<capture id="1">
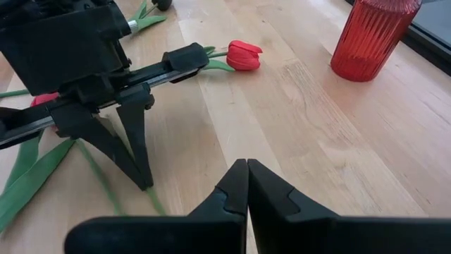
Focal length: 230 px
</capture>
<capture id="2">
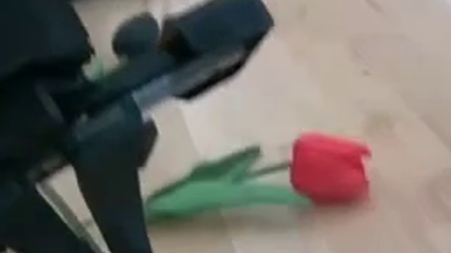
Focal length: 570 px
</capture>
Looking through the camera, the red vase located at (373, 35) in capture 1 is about 234 mm away.
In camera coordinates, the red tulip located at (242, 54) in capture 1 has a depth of 282 mm.
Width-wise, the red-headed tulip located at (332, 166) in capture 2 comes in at 42 mm.
